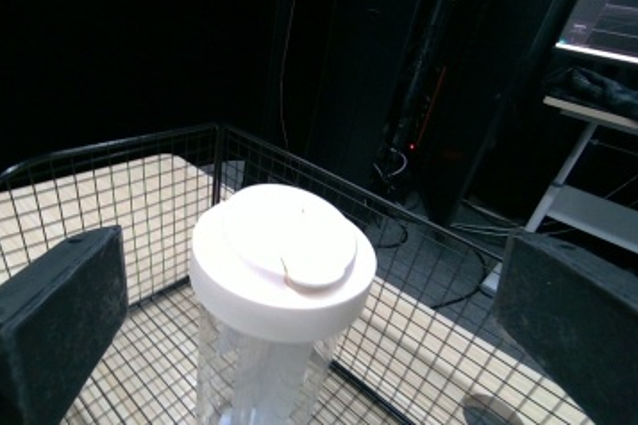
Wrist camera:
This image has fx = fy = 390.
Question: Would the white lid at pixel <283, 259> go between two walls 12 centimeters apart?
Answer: Yes.

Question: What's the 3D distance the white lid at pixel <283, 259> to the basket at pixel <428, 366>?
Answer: That's roughly 26.9 centimeters.

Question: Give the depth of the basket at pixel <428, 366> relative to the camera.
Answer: Estimated at 34.9 centimeters.

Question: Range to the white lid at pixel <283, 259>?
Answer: 15.2 centimeters, roughly.

